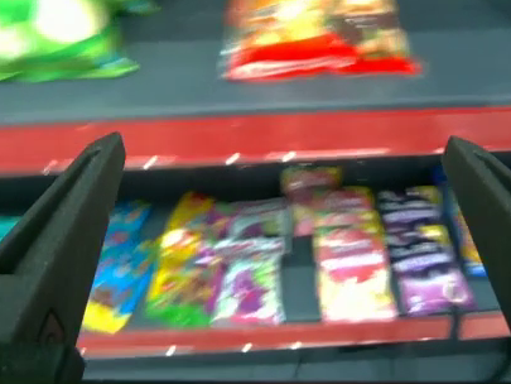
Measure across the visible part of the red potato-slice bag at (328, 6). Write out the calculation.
Real size ≈ 15.9 cm
Opposite edges: (230, 6), (395, 6)
Apparent size = 395 − 230 = 165 px
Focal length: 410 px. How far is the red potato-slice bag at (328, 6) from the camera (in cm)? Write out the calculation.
Distance = focal length × real size / apparent size = 410 × 15.9 / 165 = 39.5 cm
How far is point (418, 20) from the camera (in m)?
0.488
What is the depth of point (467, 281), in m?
0.683
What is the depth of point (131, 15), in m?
0.511
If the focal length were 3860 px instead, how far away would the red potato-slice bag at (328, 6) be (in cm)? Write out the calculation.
Distance = focal length × real size / apparent size = 3860 × 15.9 / 165 = 372.0 cm
